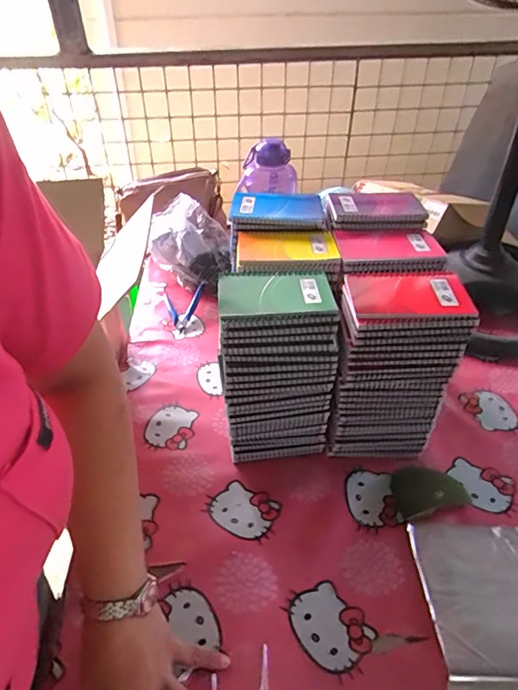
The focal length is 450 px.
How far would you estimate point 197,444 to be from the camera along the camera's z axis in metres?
0.654

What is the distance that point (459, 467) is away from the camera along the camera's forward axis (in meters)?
0.634

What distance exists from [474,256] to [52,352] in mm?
802

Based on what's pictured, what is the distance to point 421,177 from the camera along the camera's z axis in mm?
1169

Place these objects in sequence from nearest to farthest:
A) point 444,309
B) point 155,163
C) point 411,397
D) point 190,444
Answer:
point 444,309
point 411,397
point 190,444
point 155,163

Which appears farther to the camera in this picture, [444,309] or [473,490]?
[473,490]

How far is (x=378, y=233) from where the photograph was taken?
0.623 metres

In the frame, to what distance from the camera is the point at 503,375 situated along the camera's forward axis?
75.9 cm

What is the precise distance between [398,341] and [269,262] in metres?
0.186

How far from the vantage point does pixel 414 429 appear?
23.95 inches

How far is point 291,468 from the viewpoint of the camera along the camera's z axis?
624mm

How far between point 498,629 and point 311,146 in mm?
1002

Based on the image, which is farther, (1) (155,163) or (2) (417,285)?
(1) (155,163)

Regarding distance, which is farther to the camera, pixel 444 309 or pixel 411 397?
pixel 411 397

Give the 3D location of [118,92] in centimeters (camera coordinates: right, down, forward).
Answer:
(-31.7, -56.9, 97.7)

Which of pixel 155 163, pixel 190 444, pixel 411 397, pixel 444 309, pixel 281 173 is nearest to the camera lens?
pixel 444 309

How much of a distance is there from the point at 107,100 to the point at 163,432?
2.559ft

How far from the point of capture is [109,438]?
1.261 ft

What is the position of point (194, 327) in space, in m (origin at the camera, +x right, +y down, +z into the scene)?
(-0.123, -0.034, 0.849)

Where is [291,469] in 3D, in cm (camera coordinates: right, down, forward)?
(4.5, 17.1, 62.3)

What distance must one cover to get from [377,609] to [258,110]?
1.001m

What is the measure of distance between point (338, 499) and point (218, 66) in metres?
0.906

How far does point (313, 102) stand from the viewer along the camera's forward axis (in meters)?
1.035
